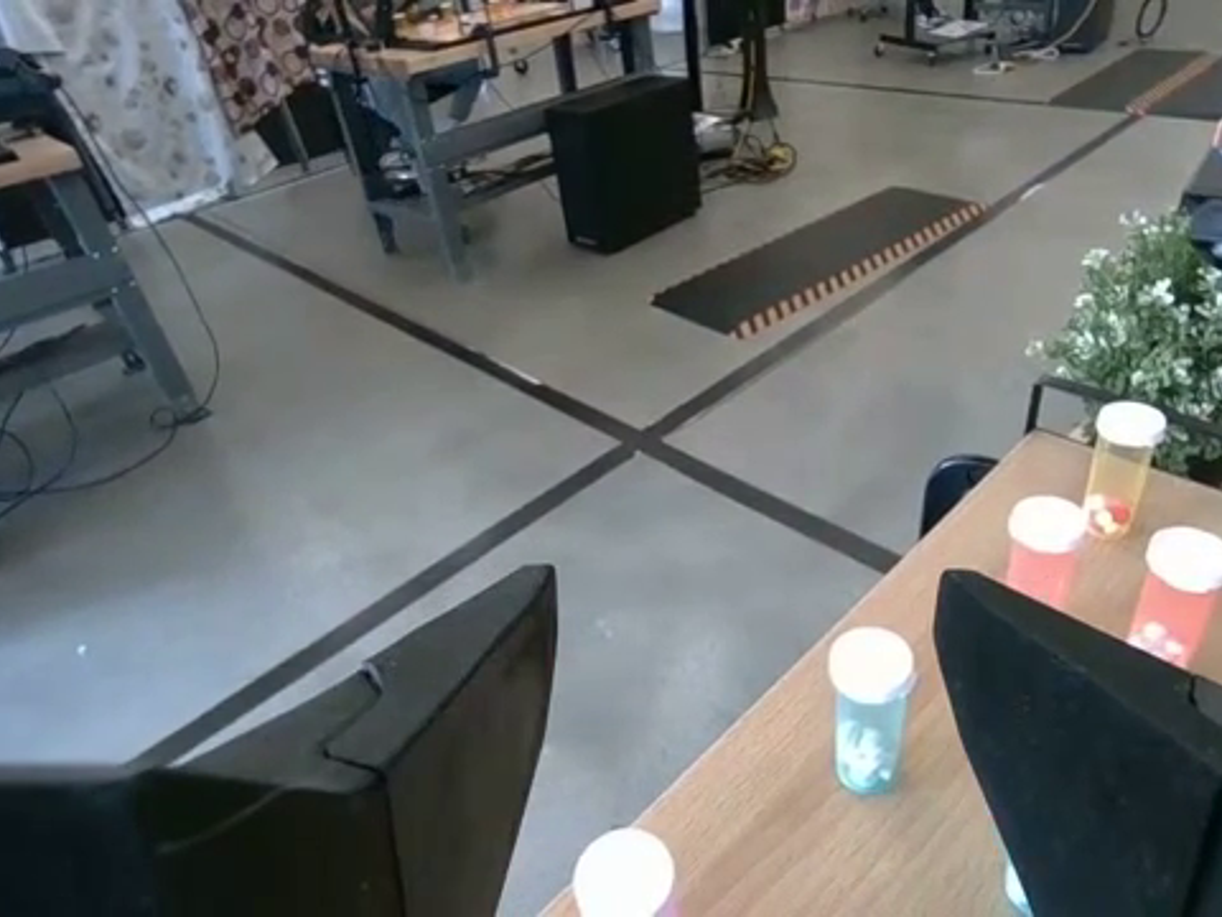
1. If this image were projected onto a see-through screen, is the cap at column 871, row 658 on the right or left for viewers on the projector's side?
right
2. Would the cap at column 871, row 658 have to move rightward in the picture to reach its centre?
no
